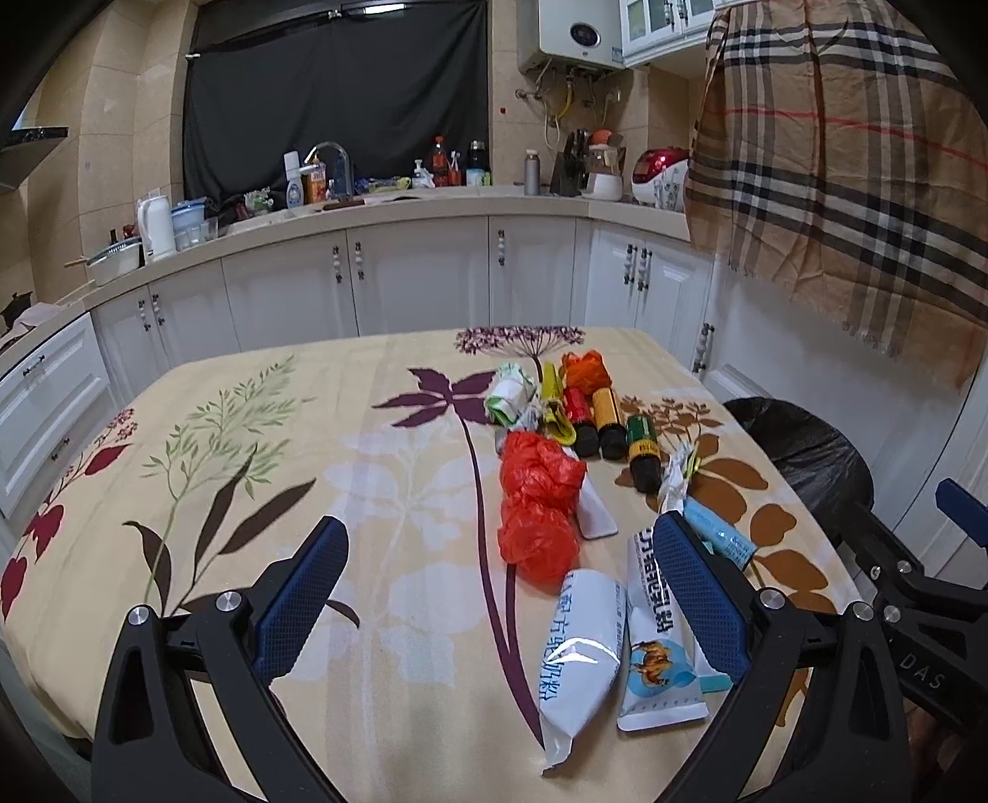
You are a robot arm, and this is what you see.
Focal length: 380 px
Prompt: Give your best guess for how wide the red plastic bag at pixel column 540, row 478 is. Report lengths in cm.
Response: Approximately 4.2 centimeters.

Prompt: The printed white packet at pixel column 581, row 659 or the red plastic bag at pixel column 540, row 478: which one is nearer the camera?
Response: The printed white packet.

